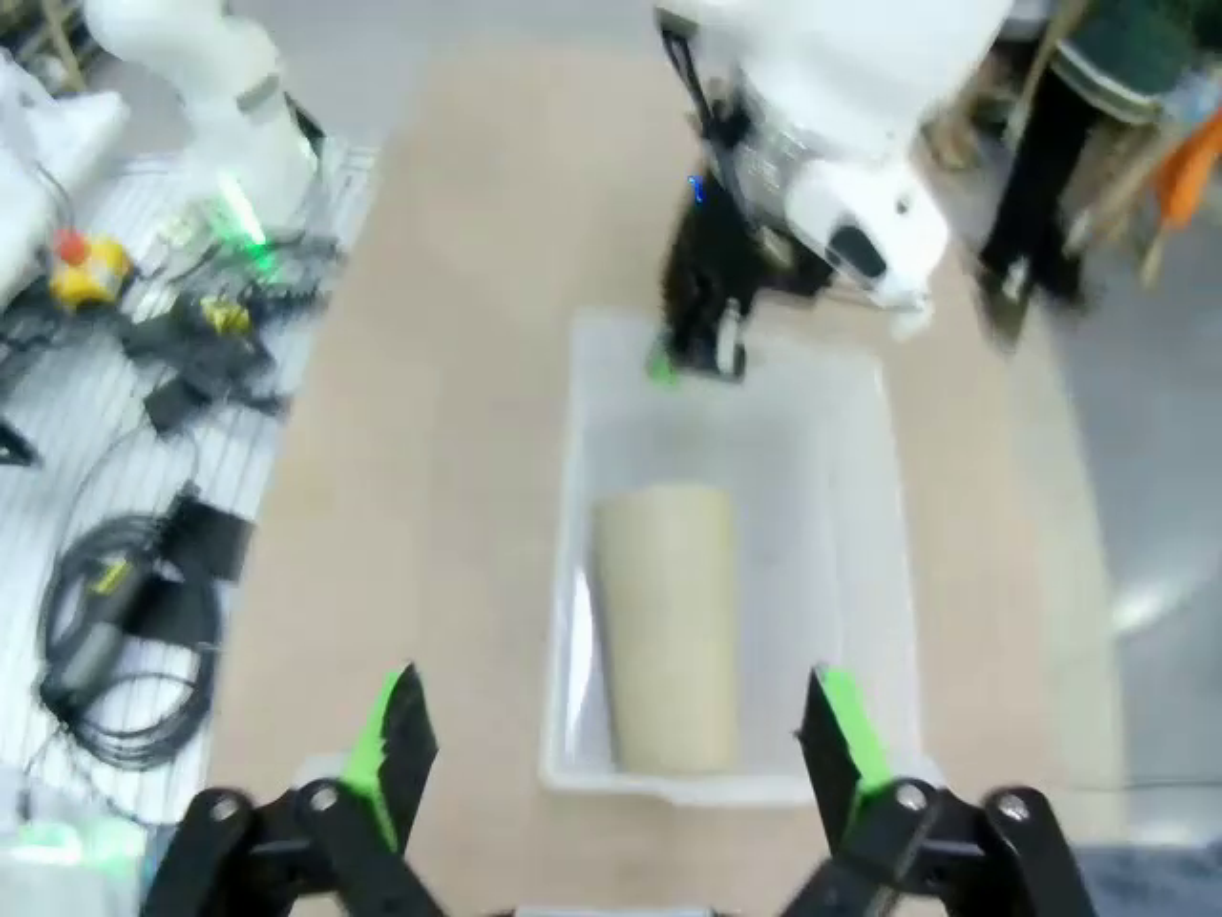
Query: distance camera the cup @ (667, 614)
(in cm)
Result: Around 36.4 cm.
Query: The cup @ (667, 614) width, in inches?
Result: Around 3.0 in across.
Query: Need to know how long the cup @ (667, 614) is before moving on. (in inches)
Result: I make the cup @ (667, 614) about 6.3 in.
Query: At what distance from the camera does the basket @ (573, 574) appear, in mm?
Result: About 447 mm.
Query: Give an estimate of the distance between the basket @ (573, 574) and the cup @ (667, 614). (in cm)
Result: 10.0 cm
